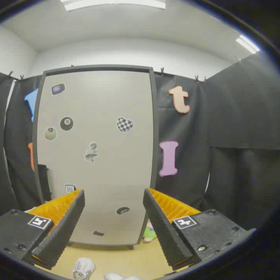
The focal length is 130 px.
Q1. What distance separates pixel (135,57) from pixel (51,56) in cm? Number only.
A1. 104.0

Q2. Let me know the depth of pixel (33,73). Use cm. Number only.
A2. 83.4

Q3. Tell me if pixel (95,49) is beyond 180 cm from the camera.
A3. no

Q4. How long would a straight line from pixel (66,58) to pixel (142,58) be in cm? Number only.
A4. 87.5

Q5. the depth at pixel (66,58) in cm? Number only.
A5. 94.2

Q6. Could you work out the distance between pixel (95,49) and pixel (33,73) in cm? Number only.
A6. 81.2

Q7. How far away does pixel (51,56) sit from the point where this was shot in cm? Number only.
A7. 89.6

